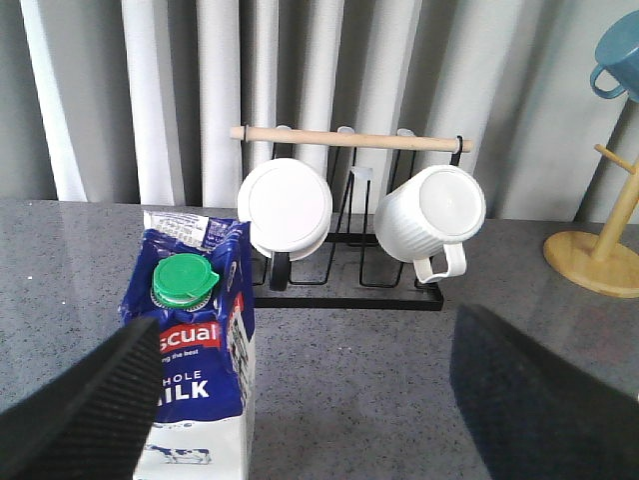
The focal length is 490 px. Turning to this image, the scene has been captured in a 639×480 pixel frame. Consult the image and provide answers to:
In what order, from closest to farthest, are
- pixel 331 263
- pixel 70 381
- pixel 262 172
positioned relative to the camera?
pixel 70 381 < pixel 262 172 < pixel 331 263

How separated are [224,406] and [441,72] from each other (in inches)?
19.74

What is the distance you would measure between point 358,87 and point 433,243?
258 mm

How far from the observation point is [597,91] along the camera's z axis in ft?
1.797

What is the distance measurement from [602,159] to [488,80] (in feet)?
0.751

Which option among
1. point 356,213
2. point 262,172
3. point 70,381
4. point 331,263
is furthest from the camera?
point 356,213

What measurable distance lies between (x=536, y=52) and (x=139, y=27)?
493mm

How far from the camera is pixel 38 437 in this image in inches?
2.54

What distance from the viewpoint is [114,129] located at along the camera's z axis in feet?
2.091

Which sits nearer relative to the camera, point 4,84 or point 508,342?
point 508,342

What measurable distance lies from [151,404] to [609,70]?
563 mm

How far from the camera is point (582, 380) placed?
76 mm

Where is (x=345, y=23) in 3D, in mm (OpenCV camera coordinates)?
(31, -232, 586)

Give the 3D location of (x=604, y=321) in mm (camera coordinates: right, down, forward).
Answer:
(318, 115, 551)

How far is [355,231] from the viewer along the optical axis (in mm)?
653

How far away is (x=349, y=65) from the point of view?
610 millimetres

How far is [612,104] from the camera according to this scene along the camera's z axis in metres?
0.633

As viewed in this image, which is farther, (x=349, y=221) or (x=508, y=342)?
(x=349, y=221)

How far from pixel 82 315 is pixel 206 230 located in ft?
0.890

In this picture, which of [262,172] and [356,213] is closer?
[262,172]

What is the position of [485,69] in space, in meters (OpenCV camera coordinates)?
(0.200, -0.179, 0.595)

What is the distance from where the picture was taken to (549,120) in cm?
66.1

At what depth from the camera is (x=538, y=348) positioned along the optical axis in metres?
0.085
